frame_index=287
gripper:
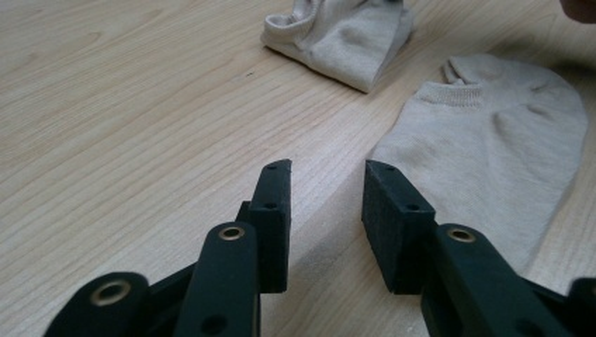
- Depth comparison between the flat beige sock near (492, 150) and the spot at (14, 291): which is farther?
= flat beige sock near (492, 150)
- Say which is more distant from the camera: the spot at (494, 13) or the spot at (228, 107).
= spot at (494, 13)
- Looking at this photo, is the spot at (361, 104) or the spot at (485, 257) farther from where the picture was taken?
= spot at (361, 104)
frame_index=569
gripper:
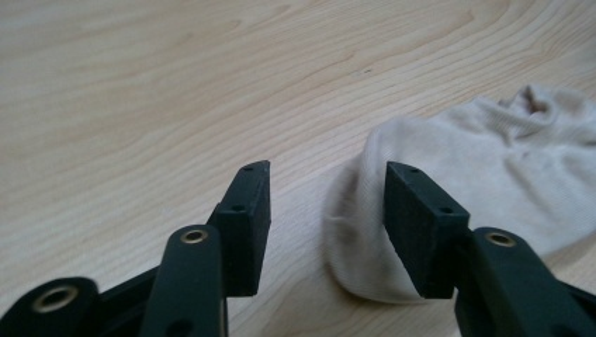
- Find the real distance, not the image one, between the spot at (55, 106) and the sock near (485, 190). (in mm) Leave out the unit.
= 257
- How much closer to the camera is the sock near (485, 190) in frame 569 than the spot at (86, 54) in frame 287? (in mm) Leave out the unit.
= 57
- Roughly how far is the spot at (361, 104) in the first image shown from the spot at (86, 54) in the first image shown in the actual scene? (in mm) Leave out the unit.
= 187
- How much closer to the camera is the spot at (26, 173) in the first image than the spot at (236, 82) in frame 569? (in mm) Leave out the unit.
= 65
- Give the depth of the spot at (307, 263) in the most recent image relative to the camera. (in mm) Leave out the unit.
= 135
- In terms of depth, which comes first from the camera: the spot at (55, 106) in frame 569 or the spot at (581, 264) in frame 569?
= spot at (581, 264) in frame 569
